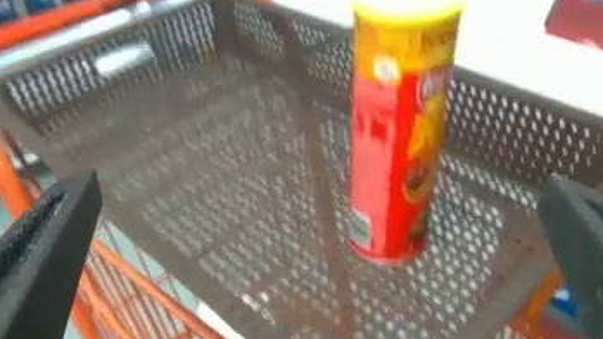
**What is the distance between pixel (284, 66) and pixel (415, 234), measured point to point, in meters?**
approx 0.297 meters

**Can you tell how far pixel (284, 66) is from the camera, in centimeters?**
Its depth is about 65.2 centimeters.

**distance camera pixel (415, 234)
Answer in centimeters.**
Somewhere near 42.8 centimeters.

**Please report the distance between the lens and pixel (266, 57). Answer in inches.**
Estimated at 26.3 inches.

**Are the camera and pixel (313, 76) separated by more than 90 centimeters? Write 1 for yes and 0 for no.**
0

